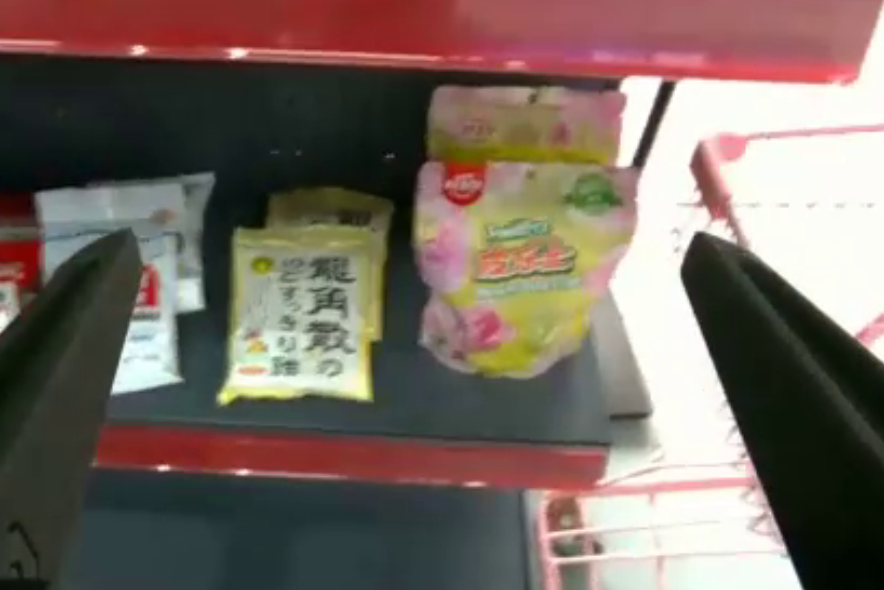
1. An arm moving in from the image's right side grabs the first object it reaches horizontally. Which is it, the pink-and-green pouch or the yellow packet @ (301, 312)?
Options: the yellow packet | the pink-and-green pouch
the pink-and-green pouch
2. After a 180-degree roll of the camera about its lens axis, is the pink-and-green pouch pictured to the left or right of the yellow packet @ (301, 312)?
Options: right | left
left
